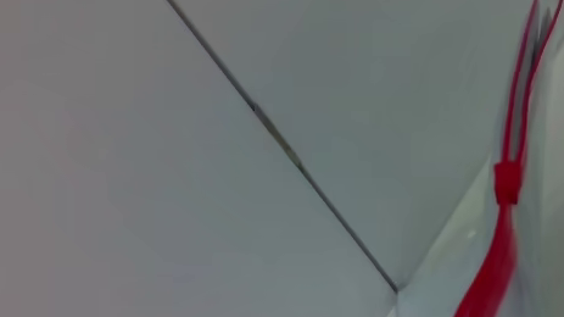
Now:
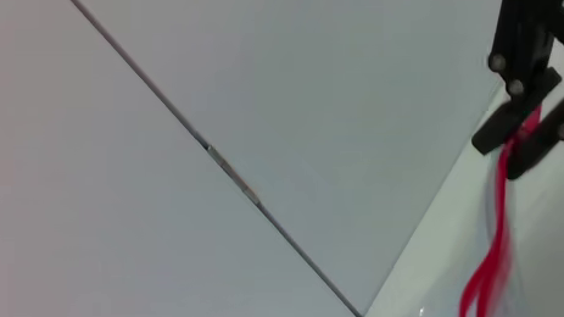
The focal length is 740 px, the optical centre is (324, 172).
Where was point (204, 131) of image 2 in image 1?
[250, 89]
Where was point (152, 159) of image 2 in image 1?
[199, 114]
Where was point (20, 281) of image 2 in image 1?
[65, 228]
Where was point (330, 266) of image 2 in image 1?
[369, 235]
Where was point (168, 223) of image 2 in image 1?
[212, 181]
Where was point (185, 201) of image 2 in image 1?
[229, 160]
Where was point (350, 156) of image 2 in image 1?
[393, 125]
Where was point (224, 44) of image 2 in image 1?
[274, 2]
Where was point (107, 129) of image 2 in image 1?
[156, 82]
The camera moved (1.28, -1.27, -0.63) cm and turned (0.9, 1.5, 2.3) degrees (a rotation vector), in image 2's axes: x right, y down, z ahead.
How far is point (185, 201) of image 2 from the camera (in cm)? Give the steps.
Same point in image 1: (229, 160)
Lens distortion: small
Without the rotation = (229, 160) rotated by (-0.9, -1.5, -2.3) degrees = (209, 176)
Disparity in y = 176 − 201 = -25 px
Pixels from centre = 176 − 172 = 4 px
Depth = (focal length × move down − pixels from centre × move ahead) / disparity = (740 × (-1.27) − 4 × (-0.63)) / (-25) = (-939.8 − (-2.52)) / (-25) = -937.28 / (-25) = 37.5 cm
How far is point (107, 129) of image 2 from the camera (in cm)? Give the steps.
Same point in image 1: (156, 82)
Lens distortion: small
Without the rotation = (156, 82) rotated by (-0.9, -1.5, -2.3) degrees = (133, 100)
Disparity in y = 100 − 129 = -29 px
Pixels from centre = 100 − 172 = -72 px
Depth = (focal length × move down − pixels from centre × move ahead) / disparity = (740 × (-1.27) − (-72) × (-0.63)) / (-29) = (-939.8 − 45.36) / (-29) = -985.16 / (-29) = 34.0 cm
